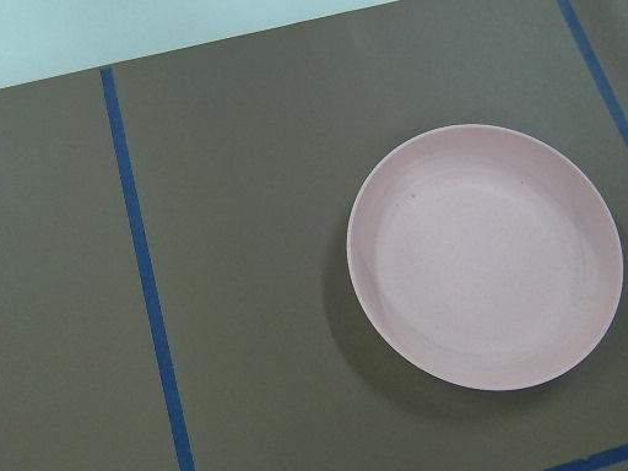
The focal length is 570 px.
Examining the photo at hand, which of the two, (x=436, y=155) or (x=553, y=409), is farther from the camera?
(x=436, y=155)

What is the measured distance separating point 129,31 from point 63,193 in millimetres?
169

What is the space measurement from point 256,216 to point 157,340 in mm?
119

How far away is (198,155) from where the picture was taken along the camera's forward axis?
457mm

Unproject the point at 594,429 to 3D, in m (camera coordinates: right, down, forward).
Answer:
(0.200, 0.139, 0.404)

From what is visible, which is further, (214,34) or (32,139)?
(214,34)

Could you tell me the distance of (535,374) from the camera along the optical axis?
399 mm

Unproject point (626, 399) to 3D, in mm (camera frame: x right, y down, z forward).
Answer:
(226, 119, 411)

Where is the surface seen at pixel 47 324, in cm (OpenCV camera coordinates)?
(-19.5, 6.5, 41.2)

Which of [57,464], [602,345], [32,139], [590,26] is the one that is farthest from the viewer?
[590,26]

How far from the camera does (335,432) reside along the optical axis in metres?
0.396

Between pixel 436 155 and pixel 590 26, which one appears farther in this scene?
pixel 590 26

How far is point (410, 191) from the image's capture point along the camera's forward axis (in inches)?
17.63

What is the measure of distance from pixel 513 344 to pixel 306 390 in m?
0.155

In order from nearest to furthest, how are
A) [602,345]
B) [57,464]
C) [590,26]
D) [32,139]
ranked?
1. [57,464]
2. [602,345]
3. [32,139]
4. [590,26]

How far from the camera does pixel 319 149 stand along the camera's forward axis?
0.463 m

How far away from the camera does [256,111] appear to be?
0.471m

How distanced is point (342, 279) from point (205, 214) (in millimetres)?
118

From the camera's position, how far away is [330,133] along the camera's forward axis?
468mm

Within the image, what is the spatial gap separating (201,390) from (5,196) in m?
0.217

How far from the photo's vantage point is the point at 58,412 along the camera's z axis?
393 mm

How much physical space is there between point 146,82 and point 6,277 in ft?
0.624

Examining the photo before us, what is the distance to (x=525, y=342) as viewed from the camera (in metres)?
0.416
